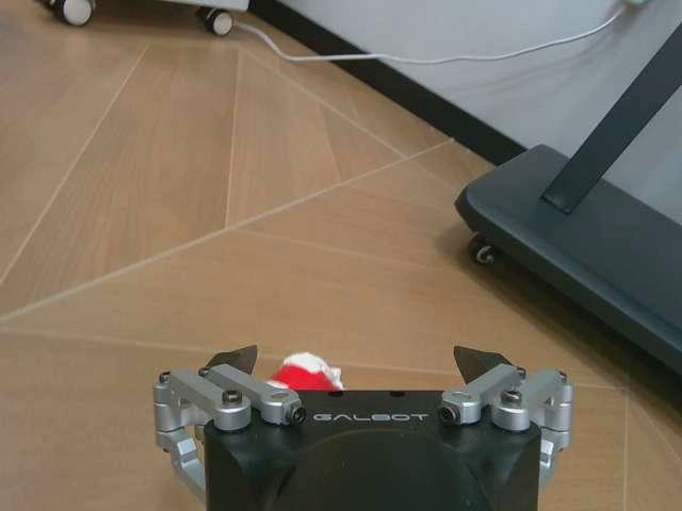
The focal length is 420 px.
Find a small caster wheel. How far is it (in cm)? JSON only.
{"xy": [482, 250], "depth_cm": 50.8}
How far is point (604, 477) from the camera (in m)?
0.338
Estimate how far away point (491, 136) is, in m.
0.833
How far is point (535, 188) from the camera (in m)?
0.540
